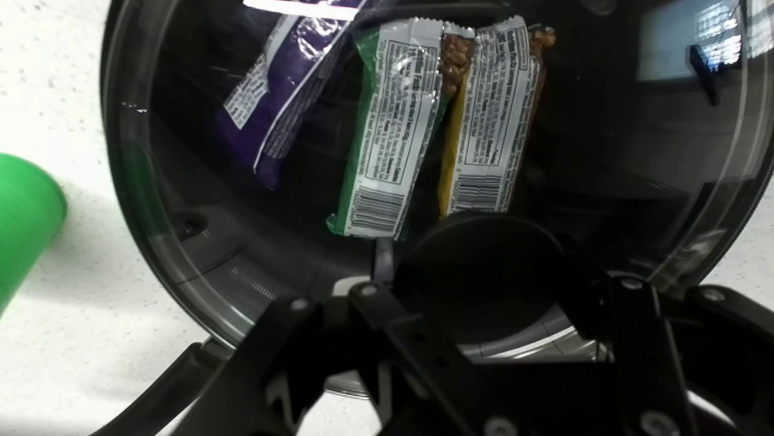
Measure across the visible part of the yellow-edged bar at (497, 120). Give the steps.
Real size ≈ 3.8 cm
Opposite edges: (456, 110), (528, 128)
Size in the image = √((528 − 456)² + (128 − 110)²) = 74 px
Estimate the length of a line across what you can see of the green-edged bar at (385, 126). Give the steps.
Real size ≈ 3.7 cm
Opposite edges: (357, 122), (432, 134)
Size in the image = √((432 − 357)² + (134 − 122)²) = 76 px
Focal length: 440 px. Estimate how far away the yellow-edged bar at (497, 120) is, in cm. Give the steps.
Depth = focal length × real size ÷ size in the image = 440 × 3.8 ÷ 74 = 22.6 cm
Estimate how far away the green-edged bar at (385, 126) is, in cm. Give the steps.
Depth = focal length × real size ÷ size in the image = 440 × 3.7 ÷ 76 = 21.4 cm
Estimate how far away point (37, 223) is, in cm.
24.0
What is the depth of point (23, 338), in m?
0.339
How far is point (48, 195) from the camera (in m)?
0.252
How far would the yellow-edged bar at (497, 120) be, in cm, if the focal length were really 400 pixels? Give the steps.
Depth = focal length × real size ÷ size in the image = 400 × 3.8 ÷ 74 = 20.5 cm
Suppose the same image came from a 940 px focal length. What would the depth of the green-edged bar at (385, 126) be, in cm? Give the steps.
Depth = focal length × real size ÷ size in the image = 940 × 3.7 ÷ 76 = 45.8 cm
